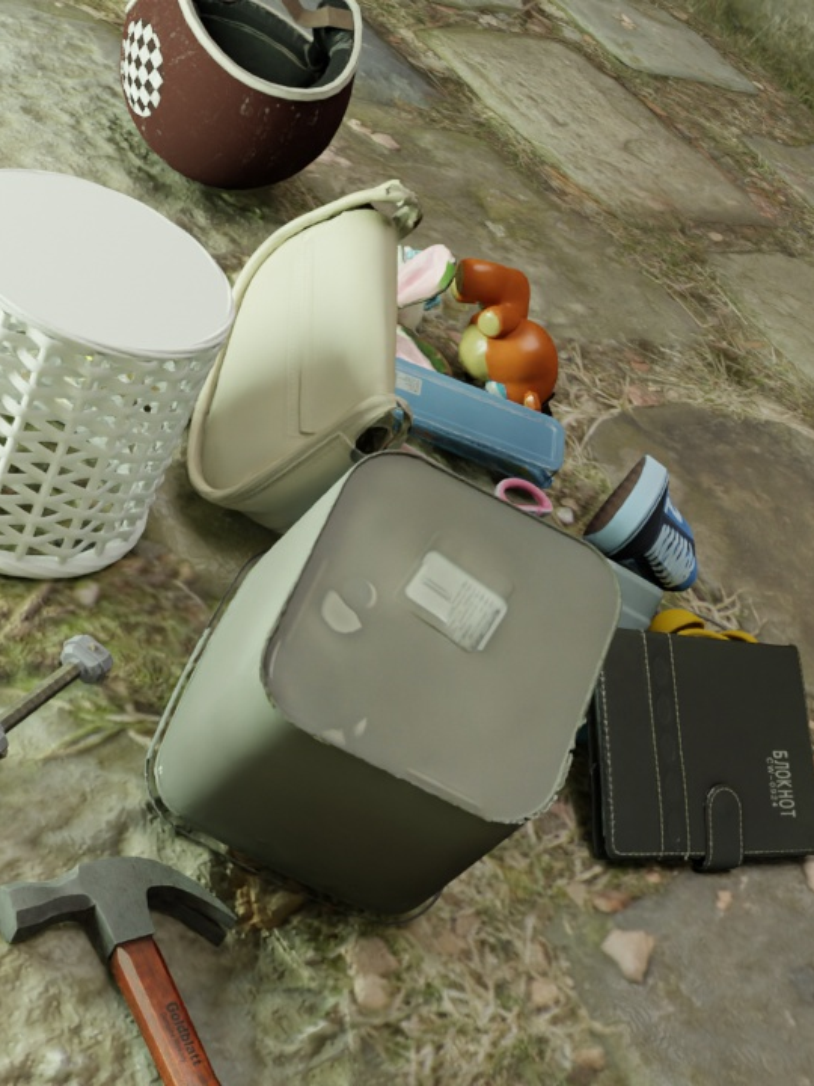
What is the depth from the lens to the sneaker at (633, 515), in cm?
111.6
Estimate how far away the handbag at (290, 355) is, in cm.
101.2
